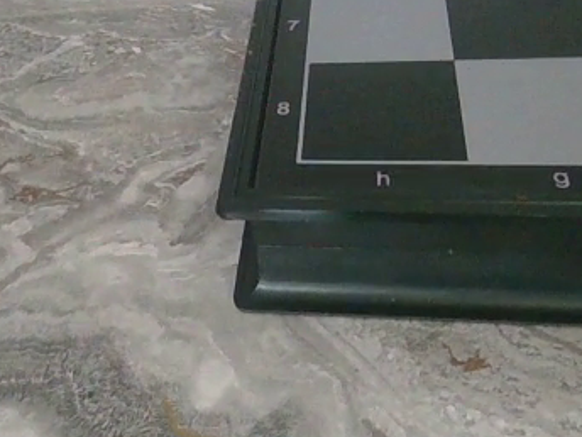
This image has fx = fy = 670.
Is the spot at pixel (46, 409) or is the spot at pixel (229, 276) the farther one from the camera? the spot at pixel (229, 276)
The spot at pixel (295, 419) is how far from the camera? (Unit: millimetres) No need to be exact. ~164 mm
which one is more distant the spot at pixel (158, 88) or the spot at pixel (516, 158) the spot at pixel (158, 88)
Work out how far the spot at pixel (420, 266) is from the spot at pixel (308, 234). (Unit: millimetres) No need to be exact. ~29 mm
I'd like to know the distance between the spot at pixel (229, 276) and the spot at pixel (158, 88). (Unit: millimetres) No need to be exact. ~98 mm
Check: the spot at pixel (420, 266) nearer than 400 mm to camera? yes
